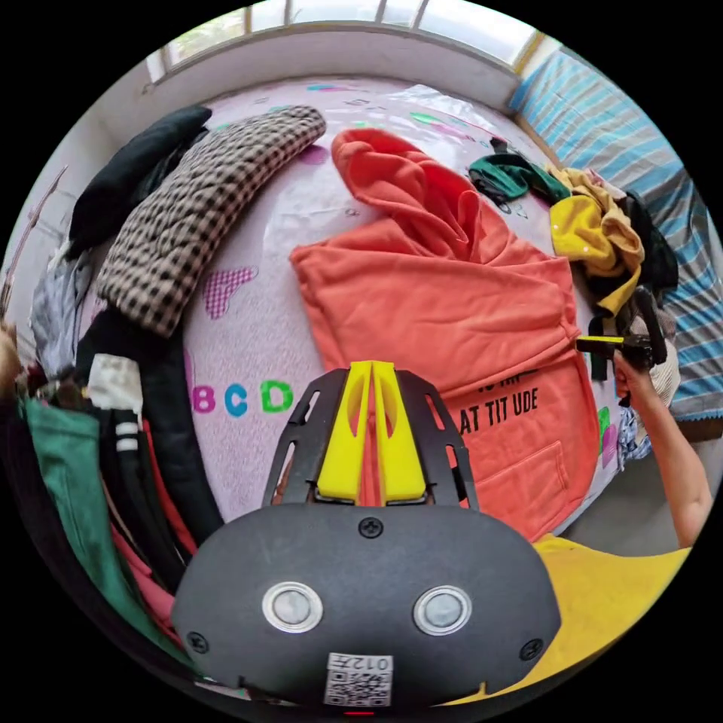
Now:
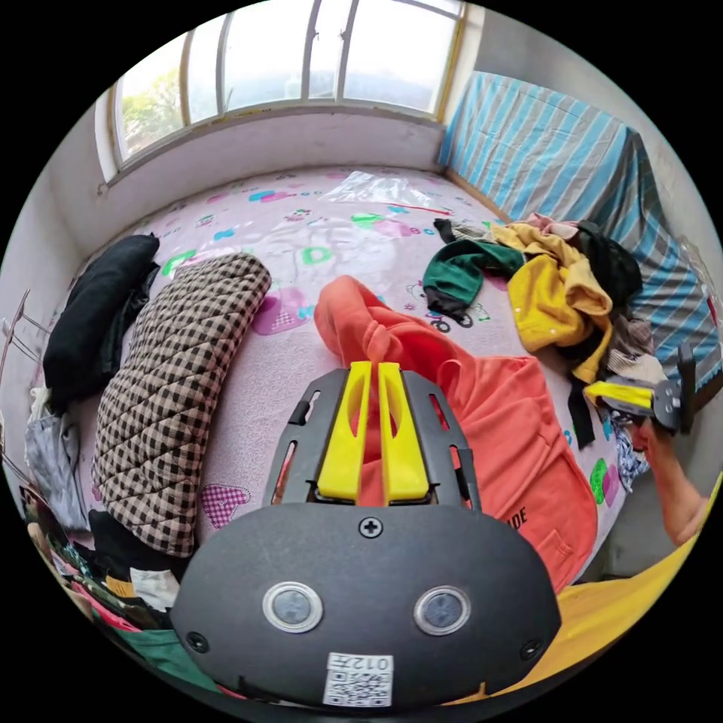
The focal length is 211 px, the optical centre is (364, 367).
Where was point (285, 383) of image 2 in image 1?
[322, 194]
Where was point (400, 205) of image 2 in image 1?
[460, 119]
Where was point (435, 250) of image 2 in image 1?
[486, 154]
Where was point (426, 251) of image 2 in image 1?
[478, 153]
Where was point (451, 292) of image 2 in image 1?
[495, 183]
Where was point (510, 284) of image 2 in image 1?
[553, 208]
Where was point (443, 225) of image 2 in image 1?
[499, 143]
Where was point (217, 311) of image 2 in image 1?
[275, 131]
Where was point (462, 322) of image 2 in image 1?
[501, 207]
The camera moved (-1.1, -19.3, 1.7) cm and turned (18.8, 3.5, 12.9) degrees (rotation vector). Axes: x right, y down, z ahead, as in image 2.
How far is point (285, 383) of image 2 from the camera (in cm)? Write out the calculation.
In image 1: (322, 194)
Lens distortion: too large to triangulate
Depth ~ 34.6 cm
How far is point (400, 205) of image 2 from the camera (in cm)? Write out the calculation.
In image 1: (460, 119)
Lens distortion: too large to triangulate
Depth ~ 72.9 cm
